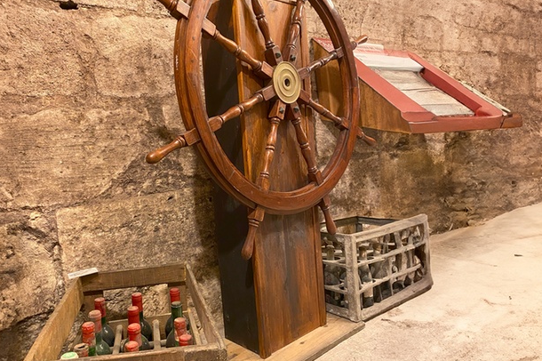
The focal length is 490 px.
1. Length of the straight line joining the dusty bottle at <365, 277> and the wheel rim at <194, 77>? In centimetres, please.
110 centimetres
